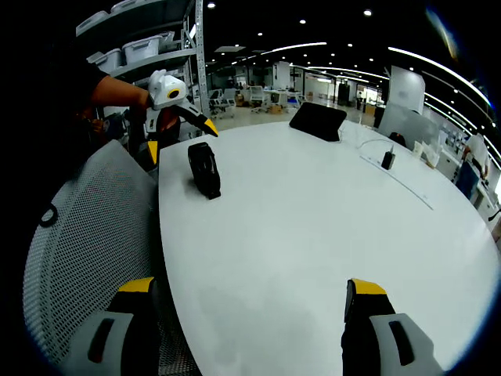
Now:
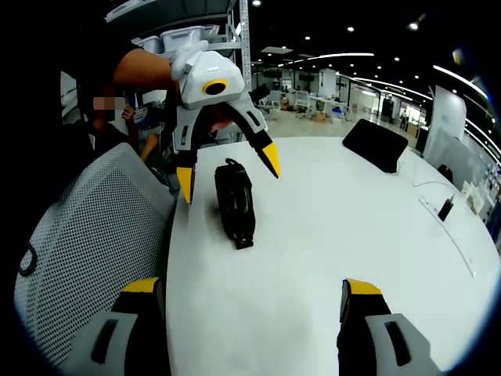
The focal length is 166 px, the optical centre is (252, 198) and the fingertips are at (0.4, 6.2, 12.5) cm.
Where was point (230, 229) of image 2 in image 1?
[203, 186]
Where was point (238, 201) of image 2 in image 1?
[206, 164]
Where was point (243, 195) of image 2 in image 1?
[209, 160]
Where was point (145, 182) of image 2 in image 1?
[133, 170]
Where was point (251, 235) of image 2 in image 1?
[218, 190]
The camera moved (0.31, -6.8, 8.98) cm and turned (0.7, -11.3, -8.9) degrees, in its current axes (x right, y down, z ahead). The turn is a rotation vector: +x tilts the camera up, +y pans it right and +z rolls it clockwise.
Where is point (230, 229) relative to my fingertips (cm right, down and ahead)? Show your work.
Same point in image 1: (203, 186)
Lens distortion: small
With the camera's turn undone = (203, 186) rotated by (-0.7, 11.3, 8.9) degrees = (239, 184)
Parallax in y = 184 - 229 = -45 px
Pixels from centre = 184 - 198 = -14 px
Depth = (focal length × move down - pixels from centre × move ahead) / parallax = (166 × (-6.8) - (-14) × 8.98) / (-45) = (-1128.8 - (-125.72)) / (-45) = -1003.08 / (-45) = 22.3 cm
Right of the camera = (x - centre x) × depth / focal length = (230 - 252) × 22.3 / 166 = -3.0 cm
Down from the camera = (y - centre y) × depth / focal length = (229 - 198) × 22.3 / 166 = 4.2 cm
From the fingertips = (right, down, depth) - fingertips = (-3.0, 4.2, 22.3) - (0.4, 6.2, 12.5) = (-3.4, -2.0, 9.8) cm
Would closing now pinch that exact spot? no
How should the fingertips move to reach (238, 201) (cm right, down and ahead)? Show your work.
Same point in image 1: (206, 164)
Lens distortion: small
With the camera's turn undone = (206, 164) rotated by (-0.7, 11.3, 8.9) degrees = (245, 163)
Parallax in y = 163 - 201 = -38 px
Pixels from centre = 163 - 198 = -35 px
Depth = (focal length × move down - pixels from centre × move ahead) / parallax = (166 × (-6.8) - (-35) × 8.98) / (-38) = (-1128.8 - (-314.3)) / (-38) = -814.5 / (-38) = 21.4 cm
Right of the camera = (x - centre x) × depth / focal length = (238 - 252) × 21.4 / 166 = -1.8 cm
Down from the camera = (y - centre y) × depth / focal length = (201 - 198) × 21.4 / 166 = 0.4 cm
From the fingertips = (right, down, depth) - fingertips = (-1.8, 0.4, 21.4) - (0.4, 6.2, 12.5) = (-2.2, -5.8, 8.9) cm
Would closing now pinch that exact spot? no
